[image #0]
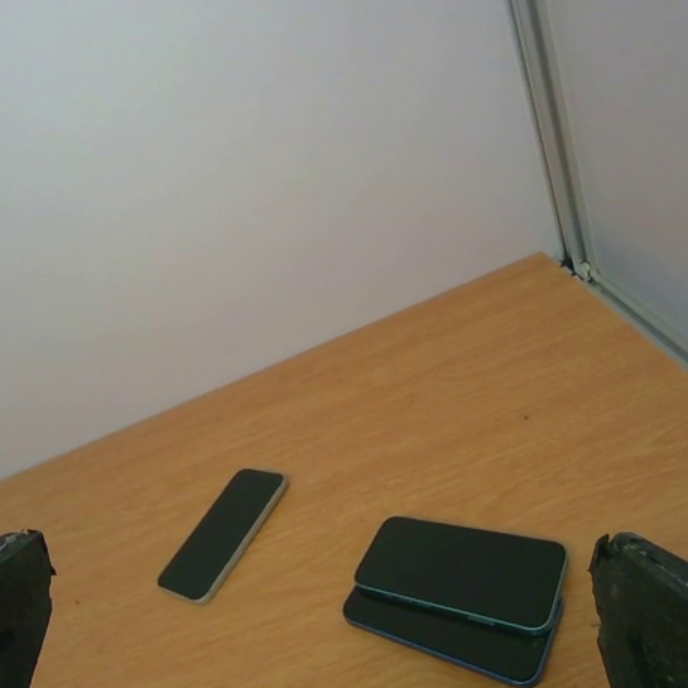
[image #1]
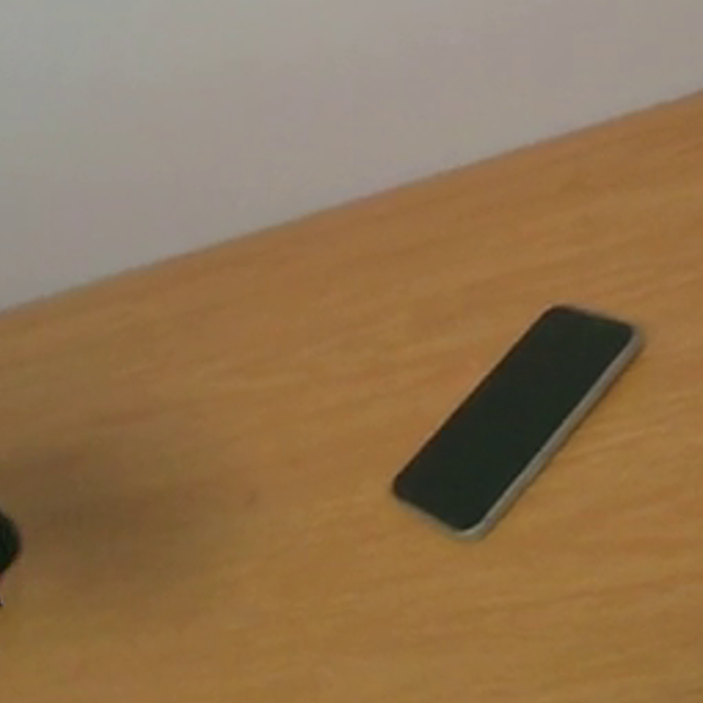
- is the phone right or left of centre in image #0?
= left
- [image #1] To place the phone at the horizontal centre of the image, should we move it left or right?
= left
